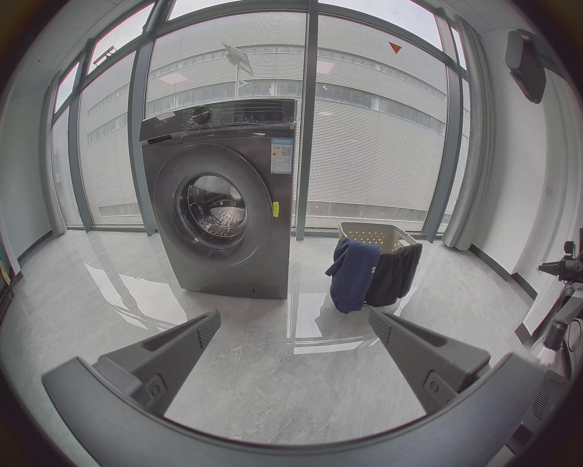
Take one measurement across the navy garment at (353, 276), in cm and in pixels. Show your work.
Real span ≈ 19.1 cm
Endpoints: (328, 268), (371, 282)
Span in the image = √((371 − 328)² + (282 − 268)²) = 45 px
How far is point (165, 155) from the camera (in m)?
0.44
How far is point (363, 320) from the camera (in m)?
0.65
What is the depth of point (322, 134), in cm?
109.7
